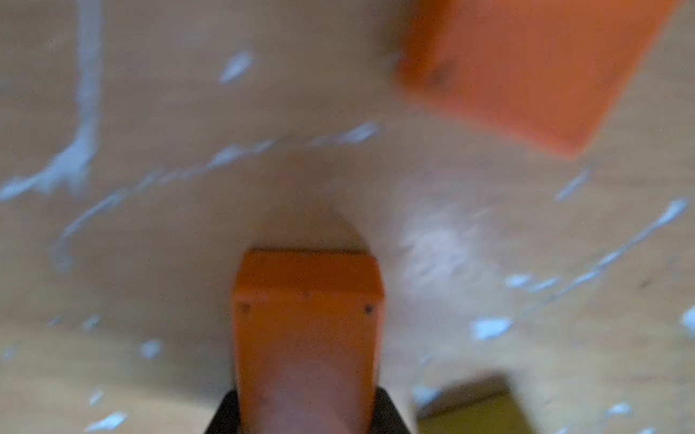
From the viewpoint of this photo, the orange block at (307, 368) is 0.072 m away.
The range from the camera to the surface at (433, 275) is 0.085 m.
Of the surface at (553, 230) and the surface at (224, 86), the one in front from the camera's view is the surface at (224, 86).
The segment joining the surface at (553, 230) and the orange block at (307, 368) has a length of 0.058 m.
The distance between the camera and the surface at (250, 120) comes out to 0.064 m.
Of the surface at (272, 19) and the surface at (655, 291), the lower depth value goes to the surface at (272, 19).
